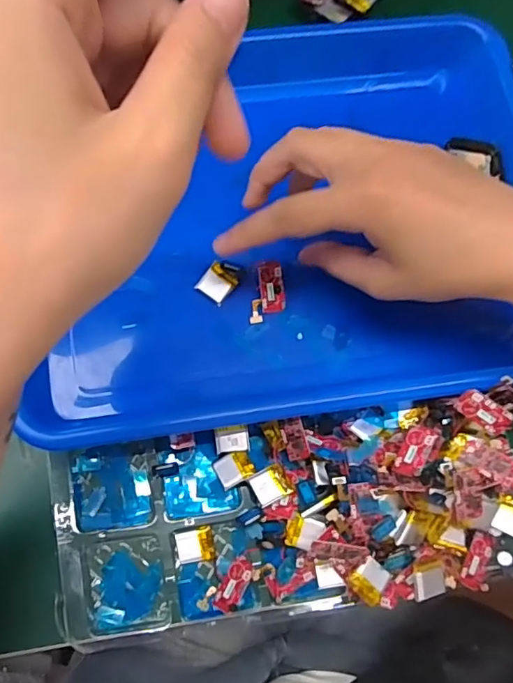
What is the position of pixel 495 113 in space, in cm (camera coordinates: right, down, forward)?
(14.6, -13.9, 36.9)

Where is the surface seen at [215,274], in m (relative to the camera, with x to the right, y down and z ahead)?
(-0.025, -0.038, 0.322)

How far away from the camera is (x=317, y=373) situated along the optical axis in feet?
1.045

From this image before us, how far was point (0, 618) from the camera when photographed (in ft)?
0.961

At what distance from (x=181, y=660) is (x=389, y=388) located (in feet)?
0.871

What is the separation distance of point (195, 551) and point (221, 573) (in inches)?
0.77

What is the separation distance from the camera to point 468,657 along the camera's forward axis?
14.30 inches

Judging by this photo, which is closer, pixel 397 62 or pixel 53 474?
pixel 53 474

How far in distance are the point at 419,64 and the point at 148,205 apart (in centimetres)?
32.9

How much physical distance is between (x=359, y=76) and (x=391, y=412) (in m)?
0.236

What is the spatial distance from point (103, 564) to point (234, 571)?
2.91 inches

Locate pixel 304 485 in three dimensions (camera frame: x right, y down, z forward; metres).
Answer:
(0.025, 0.078, 0.284)

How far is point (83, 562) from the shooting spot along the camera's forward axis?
0.274 meters

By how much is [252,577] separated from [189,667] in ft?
0.542

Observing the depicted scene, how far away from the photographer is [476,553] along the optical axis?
11.49 inches

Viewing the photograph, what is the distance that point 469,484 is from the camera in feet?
0.958

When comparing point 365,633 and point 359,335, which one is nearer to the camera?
point 359,335

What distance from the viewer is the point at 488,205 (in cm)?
26.0

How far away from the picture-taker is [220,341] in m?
0.317

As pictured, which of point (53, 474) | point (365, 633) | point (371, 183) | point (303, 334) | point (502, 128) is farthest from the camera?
point (365, 633)

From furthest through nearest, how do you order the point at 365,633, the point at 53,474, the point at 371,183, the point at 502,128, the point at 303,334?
the point at 365,633
the point at 502,128
the point at 303,334
the point at 53,474
the point at 371,183

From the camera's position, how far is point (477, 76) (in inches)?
15.06

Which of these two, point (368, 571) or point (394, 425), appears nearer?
point (368, 571)
